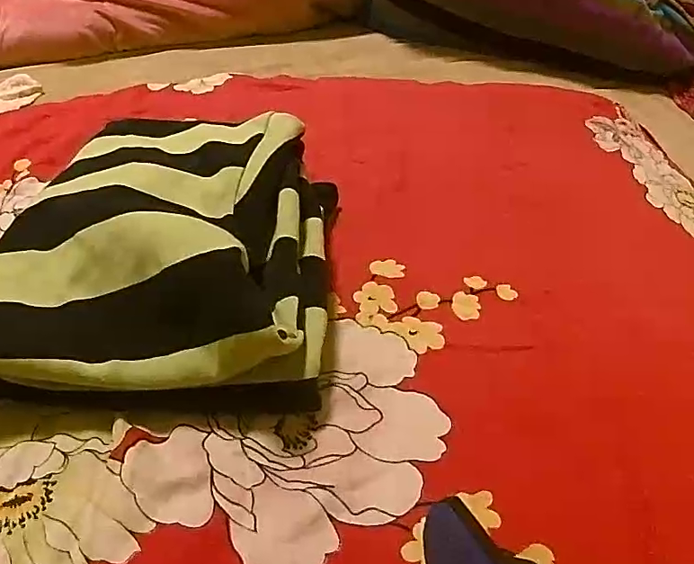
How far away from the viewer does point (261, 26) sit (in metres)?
0.834

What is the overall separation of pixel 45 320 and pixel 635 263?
392 millimetres

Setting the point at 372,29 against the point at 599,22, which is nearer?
the point at 599,22

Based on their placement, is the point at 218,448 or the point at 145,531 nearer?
the point at 145,531

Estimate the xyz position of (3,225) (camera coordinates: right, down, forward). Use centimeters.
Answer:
(-28.8, -5.6, 40.3)

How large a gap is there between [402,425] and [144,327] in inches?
5.23

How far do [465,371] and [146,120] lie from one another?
32.4 centimetres

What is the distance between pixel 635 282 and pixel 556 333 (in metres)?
0.097

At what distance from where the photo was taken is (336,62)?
0.738m

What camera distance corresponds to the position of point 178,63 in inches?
29.85

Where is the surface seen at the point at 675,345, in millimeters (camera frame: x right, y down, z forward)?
(213, 31, 305)

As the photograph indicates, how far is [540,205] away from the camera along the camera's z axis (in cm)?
42.4

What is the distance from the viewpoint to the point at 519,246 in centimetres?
38.1

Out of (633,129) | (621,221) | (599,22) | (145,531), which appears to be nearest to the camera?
(145,531)

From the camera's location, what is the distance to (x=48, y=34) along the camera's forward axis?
79.4 cm

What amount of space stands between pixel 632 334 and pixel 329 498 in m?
0.218

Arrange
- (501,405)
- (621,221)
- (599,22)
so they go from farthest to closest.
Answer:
1. (599,22)
2. (621,221)
3. (501,405)

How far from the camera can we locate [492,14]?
72.6 cm

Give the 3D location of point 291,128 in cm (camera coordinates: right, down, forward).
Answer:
(-3.4, -10.5, 36.5)

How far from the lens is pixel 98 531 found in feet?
0.657

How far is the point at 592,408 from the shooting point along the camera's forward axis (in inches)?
10.45

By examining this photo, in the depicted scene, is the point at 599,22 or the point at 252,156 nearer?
the point at 252,156

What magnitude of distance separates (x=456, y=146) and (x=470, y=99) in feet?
0.424
